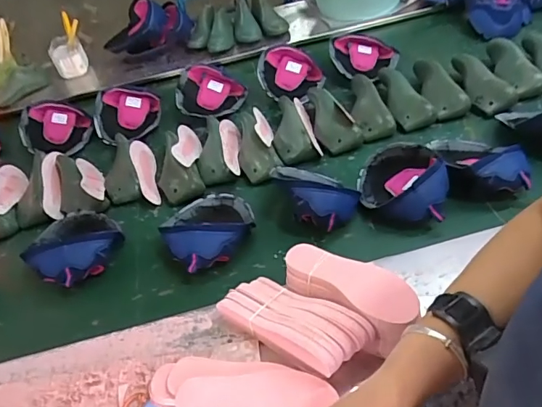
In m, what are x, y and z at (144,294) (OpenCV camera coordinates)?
(-0.210, 0.153, 0.763)

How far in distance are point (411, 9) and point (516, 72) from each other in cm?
53.9

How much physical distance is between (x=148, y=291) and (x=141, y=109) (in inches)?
21.85

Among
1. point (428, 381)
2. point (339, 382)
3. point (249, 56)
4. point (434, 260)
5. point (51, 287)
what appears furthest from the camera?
point (249, 56)

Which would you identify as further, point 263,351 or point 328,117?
point 328,117

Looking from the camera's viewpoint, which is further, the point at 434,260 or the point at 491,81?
the point at 491,81

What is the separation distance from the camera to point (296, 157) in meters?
0.95

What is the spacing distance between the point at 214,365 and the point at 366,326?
0.20 m

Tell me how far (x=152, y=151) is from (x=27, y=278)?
0.38m

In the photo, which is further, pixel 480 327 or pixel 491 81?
pixel 491 81

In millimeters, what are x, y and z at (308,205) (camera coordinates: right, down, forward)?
(61, 4, 756)

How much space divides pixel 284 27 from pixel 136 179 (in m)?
0.73

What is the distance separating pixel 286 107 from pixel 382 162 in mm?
265

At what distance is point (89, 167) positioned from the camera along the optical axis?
100.7cm

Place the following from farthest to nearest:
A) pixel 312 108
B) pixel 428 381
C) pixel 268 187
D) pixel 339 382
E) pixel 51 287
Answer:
pixel 312 108, pixel 268 187, pixel 51 287, pixel 339 382, pixel 428 381

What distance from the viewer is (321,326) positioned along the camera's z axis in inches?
21.83

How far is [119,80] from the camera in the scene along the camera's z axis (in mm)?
1433

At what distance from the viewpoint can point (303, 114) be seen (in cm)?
99.4

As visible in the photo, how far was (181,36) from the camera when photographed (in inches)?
54.86

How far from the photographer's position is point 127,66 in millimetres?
1433

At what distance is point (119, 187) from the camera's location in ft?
3.08

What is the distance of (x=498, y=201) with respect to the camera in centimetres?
77.1

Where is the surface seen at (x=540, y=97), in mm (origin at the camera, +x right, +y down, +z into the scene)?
(577, -225, 975)
